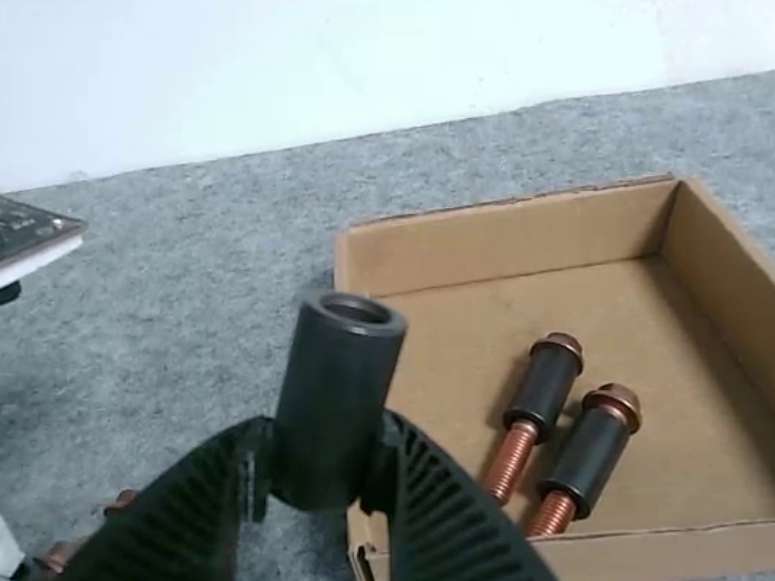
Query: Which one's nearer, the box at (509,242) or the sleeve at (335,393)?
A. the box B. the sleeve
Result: B
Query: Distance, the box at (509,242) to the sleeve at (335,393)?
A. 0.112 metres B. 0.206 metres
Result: B
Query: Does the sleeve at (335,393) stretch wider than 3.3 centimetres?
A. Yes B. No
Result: B
